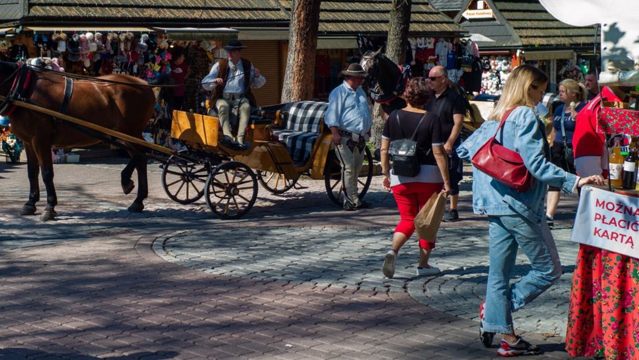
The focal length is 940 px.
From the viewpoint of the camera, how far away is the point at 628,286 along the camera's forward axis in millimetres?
5720

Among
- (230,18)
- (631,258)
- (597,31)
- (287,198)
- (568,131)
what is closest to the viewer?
(631,258)

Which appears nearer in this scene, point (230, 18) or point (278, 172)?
point (278, 172)

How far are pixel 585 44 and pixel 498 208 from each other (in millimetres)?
27070

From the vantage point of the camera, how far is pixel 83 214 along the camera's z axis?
41.1 ft

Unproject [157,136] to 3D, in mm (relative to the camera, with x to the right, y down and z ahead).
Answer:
(-3325, -892, 19315)

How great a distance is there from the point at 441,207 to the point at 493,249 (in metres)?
1.75

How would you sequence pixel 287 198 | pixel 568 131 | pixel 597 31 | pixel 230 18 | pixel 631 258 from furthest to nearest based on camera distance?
pixel 230 18 > pixel 287 198 > pixel 568 131 > pixel 597 31 > pixel 631 258

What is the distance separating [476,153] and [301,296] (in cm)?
241

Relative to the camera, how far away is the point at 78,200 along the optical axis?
1370cm

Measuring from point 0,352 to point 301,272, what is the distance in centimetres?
320

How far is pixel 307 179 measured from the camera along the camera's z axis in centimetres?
1616

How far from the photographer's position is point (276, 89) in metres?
23.0

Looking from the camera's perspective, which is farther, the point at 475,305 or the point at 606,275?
the point at 475,305

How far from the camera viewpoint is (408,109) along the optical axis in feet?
28.9

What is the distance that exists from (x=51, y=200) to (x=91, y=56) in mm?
7086

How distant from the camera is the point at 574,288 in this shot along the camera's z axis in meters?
6.00

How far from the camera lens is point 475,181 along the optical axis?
648 centimetres

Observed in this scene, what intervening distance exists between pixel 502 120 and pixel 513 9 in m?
26.2

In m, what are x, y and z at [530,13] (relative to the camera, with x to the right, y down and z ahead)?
(7.20, -5.66, 31.70)

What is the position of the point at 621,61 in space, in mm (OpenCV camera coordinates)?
(1987, -778, 6116)

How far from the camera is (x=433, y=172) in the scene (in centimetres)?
853

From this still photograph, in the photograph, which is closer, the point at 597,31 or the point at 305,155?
the point at 597,31
